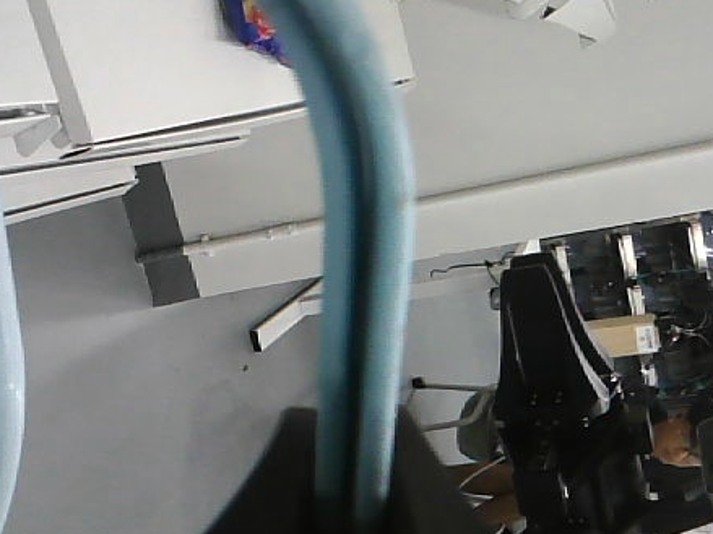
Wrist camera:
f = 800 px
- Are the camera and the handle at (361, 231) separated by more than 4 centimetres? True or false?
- true
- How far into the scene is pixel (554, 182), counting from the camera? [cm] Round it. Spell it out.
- one hundred thirty-eight centimetres
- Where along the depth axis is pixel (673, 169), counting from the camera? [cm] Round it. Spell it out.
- one hundred thirty-three centimetres
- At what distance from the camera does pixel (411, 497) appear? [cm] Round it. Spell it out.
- nine centimetres
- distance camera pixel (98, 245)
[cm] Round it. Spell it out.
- one hundred fifty centimetres
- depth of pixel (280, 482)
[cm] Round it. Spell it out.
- nine centimetres
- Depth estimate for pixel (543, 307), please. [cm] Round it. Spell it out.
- forty centimetres
